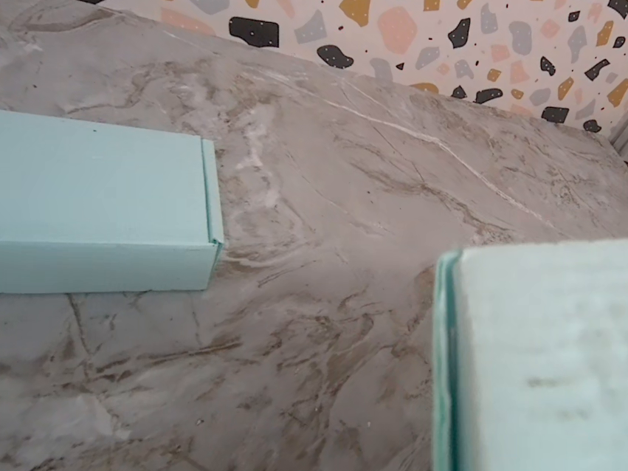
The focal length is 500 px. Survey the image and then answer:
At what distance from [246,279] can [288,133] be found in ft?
0.590

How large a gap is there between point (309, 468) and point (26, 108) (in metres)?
0.330

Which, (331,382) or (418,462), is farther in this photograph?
(331,382)

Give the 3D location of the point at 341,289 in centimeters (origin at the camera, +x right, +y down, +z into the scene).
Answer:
(2.6, 4.1, 41.4)

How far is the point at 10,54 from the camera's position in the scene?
486 mm

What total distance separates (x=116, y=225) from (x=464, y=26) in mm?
514

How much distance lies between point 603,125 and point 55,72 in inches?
31.75

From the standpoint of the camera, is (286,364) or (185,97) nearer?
(286,364)

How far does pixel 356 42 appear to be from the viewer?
25.77 inches

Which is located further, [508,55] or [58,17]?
[508,55]

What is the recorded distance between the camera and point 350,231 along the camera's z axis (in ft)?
1.503

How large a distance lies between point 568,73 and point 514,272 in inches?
31.58

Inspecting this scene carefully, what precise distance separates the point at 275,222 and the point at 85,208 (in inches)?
5.41

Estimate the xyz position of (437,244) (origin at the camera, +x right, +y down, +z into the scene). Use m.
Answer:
(0.122, 0.009, 0.478)

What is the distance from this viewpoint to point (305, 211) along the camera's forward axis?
0.460 metres

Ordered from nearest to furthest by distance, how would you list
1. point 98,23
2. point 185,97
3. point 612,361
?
1. point 612,361
2. point 185,97
3. point 98,23

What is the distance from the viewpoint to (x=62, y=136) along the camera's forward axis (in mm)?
381

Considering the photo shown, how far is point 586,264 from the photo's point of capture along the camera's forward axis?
0.215ft

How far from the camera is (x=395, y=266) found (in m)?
0.446

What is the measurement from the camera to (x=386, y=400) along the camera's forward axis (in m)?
0.358

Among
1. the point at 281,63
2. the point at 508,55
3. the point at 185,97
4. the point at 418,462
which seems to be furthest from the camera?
the point at 508,55

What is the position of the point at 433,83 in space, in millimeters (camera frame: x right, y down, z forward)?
(177, -209, 713)

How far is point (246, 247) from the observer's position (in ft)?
1.369
